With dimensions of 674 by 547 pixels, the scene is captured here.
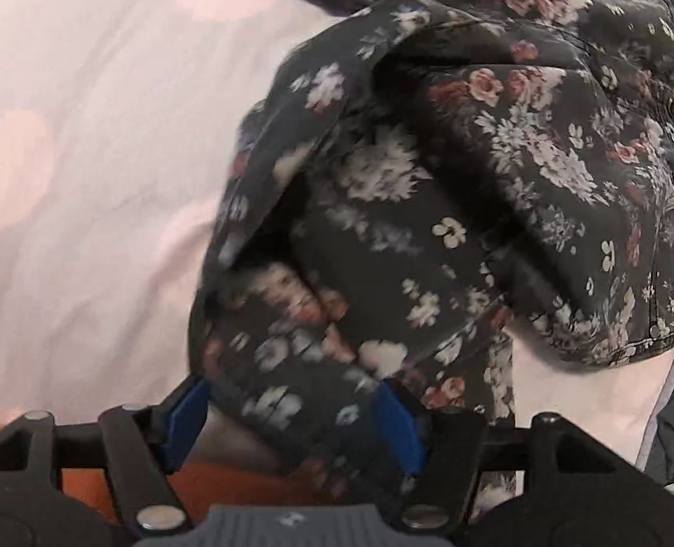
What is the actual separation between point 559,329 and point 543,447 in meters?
0.14

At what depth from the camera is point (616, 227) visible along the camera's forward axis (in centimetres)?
20.2

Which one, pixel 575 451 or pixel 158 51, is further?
pixel 158 51

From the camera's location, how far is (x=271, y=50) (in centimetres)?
22.3

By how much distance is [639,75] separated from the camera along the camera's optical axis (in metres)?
0.22

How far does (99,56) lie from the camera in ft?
0.69

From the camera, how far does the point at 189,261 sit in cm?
21.5

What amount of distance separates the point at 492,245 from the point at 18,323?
26.0cm

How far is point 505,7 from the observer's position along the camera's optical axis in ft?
0.70

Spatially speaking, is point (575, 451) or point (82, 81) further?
point (82, 81)

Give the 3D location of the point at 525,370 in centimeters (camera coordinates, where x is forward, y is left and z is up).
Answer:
(20.6, -9.5, -4.8)

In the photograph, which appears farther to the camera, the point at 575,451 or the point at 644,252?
the point at 644,252

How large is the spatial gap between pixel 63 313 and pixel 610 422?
30.8 centimetres

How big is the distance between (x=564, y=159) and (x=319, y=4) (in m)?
0.16

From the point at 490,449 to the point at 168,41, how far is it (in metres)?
0.25

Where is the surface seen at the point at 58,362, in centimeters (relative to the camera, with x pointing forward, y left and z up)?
(20.9, 15.3, -5.0)

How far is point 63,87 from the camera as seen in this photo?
207mm

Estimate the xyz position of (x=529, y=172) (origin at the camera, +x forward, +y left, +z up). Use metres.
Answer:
(0.194, -0.092, 0.047)

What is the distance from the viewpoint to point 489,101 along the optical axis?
0.20 metres

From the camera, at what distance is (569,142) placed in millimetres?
204

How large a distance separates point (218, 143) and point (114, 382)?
0.14m
